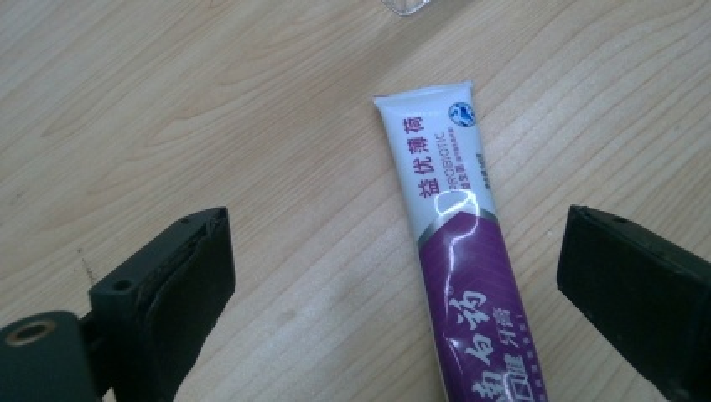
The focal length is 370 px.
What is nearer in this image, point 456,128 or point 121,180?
point 456,128

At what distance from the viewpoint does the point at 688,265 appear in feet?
0.21

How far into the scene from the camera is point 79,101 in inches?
8.60

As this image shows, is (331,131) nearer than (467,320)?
No

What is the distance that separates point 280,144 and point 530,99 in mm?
121

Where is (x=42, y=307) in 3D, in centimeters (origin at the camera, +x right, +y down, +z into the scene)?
(-16.1, 5.5, 18.5)

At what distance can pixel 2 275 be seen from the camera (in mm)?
195

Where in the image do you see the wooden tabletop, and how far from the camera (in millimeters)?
(208, 108), 199 millimeters

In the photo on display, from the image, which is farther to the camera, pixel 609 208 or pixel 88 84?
pixel 88 84

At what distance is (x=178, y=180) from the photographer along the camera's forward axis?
0.625 feet

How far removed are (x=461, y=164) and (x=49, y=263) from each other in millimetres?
216

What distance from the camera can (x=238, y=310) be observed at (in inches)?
6.52

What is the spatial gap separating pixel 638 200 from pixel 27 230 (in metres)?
0.30

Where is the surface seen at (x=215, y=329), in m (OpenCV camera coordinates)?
(-0.064, 0.058, 0.165)

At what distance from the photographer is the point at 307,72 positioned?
19.3cm

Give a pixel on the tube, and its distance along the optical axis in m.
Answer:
(456,243), 0.136 m

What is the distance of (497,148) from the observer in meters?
0.16

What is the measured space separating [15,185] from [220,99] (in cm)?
13.2

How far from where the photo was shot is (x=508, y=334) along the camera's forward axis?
12.5cm
